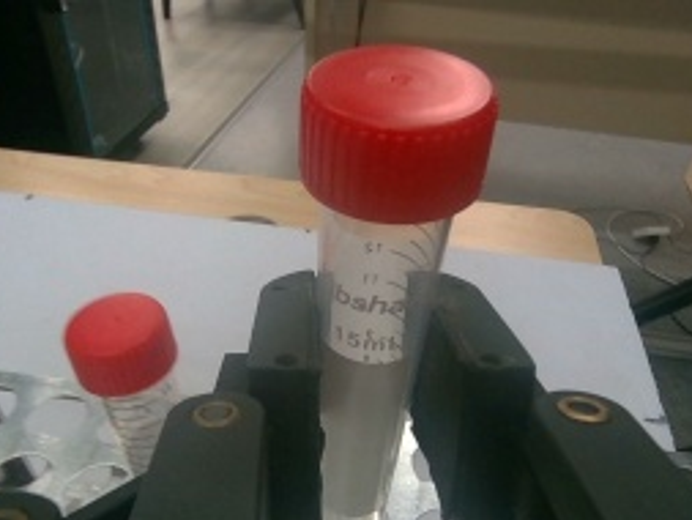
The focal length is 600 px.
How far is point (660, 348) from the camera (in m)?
1.364
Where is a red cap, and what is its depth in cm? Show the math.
Location: (118, 335)
Endpoints: (75, 363), (168, 323)
Apparent span = sqrt((168 - 75)^2 + (363 - 323)^2) = 101 px
Actual span: about 1.9 cm
Depth = focal length * actual span / apparent span = 600 * 1.9 / 101 = 11.3 cm
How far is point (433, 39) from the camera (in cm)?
131.4
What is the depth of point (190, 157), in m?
1.972
